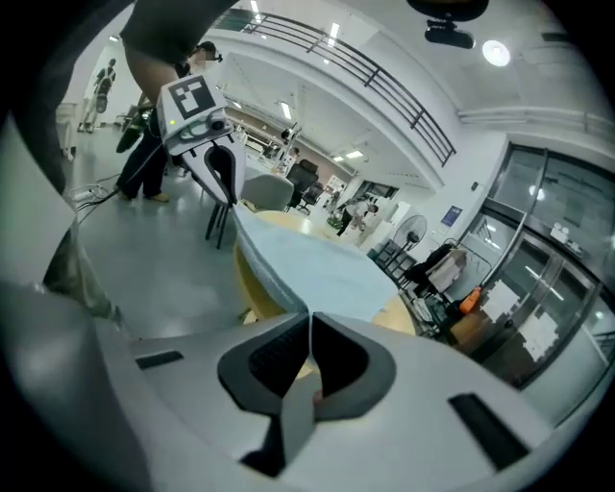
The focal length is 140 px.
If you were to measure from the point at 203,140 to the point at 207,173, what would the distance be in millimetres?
53

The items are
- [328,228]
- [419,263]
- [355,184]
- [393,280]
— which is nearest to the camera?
[328,228]

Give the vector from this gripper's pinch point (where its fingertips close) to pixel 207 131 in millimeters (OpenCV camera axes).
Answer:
(-145, -215, 46)

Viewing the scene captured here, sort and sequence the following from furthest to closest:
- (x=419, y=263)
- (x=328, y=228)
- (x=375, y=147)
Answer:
1. (x=375, y=147)
2. (x=419, y=263)
3. (x=328, y=228)

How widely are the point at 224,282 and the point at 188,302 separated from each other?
0.300 meters

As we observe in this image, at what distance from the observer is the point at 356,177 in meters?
5.634

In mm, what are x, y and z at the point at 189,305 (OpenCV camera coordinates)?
(-766, 393, 710)

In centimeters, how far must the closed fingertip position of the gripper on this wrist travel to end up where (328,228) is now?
50.1

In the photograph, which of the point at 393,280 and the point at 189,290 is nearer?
the point at 189,290

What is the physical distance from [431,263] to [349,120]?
3712 mm

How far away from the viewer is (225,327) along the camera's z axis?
28.91 inches

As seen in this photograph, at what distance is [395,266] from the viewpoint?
281.4 cm

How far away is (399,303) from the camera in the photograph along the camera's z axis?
1.479ft

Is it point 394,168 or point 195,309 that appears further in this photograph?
point 394,168

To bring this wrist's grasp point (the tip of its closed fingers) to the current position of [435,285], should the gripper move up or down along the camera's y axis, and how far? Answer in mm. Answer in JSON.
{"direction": "down", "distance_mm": 694}

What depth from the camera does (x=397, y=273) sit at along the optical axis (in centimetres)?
284.3

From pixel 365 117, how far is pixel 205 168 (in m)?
3.140

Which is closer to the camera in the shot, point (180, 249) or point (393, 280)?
point (180, 249)

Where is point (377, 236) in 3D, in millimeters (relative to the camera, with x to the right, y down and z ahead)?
(1632, -139, 3460)

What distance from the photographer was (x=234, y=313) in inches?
33.25

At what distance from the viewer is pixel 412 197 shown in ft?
11.319

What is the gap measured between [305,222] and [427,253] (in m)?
3.052

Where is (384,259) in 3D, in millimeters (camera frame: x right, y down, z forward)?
(1811, 436, 3381)

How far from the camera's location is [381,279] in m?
0.510

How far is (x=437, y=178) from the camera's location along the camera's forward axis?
2.597 m

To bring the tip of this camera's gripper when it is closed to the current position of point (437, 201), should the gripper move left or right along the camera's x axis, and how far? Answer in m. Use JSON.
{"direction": "right", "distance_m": 2.897}

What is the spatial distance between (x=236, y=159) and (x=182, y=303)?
99.0 cm
